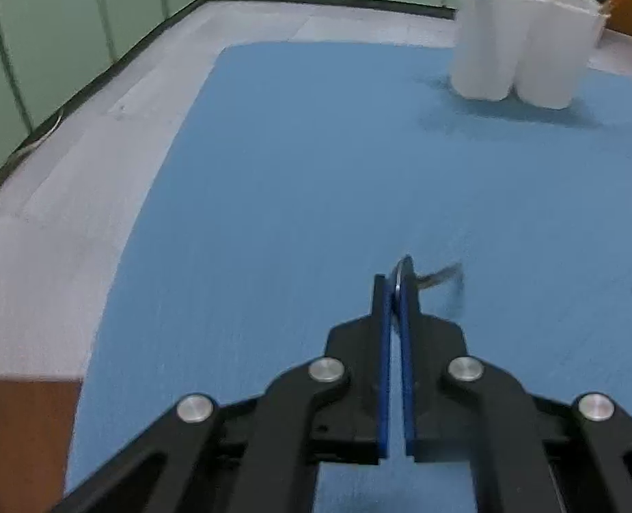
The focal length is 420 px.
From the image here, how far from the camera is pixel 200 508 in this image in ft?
0.177

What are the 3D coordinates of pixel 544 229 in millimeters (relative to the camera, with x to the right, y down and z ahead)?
(169, -16, 279)

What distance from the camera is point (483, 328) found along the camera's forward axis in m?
0.235

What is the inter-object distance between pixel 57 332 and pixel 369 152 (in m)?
0.823

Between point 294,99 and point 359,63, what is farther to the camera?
point 359,63

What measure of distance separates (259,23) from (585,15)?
1773 millimetres

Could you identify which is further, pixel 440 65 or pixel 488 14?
pixel 440 65

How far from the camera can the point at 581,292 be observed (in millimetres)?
243

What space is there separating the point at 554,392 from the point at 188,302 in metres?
0.224

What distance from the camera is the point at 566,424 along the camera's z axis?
6.1 cm

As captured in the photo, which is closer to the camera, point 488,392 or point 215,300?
point 488,392

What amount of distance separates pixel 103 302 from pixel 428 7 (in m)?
1.923

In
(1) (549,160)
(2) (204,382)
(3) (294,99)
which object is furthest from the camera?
(3) (294,99)

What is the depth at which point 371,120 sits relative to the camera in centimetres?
36.5

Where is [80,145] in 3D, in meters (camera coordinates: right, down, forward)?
(-0.792, -0.319, 1.193)

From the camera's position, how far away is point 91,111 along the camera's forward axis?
131.9cm

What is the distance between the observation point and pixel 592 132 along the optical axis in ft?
1.161

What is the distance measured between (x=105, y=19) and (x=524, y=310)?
1.720 meters

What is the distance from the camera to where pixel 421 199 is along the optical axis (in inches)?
11.92

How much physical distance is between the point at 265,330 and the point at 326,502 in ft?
0.341

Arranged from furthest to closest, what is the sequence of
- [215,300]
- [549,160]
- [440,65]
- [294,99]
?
[440,65], [294,99], [549,160], [215,300]

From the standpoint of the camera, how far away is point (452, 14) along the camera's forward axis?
1.761 metres

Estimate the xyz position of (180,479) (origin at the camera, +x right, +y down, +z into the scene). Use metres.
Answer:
(-0.021, 0.033, 0.054)
